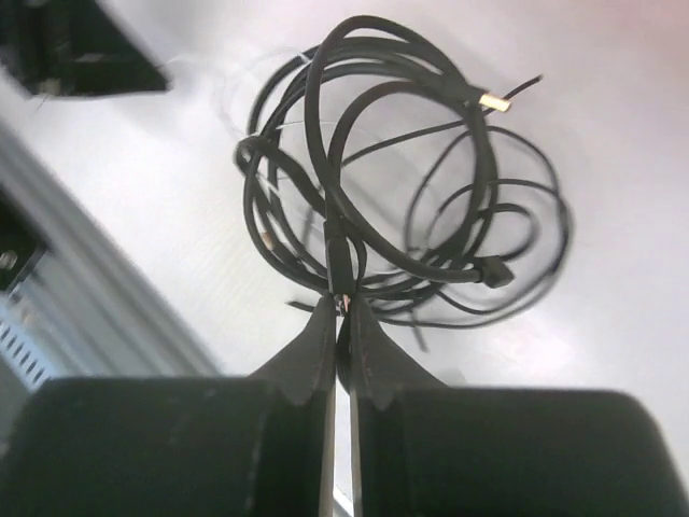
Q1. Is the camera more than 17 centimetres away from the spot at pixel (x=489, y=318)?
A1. yep

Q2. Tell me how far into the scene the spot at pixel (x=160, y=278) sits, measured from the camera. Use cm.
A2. 36.5 centimetres

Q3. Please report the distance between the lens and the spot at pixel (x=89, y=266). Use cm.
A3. 38.2 centimetres

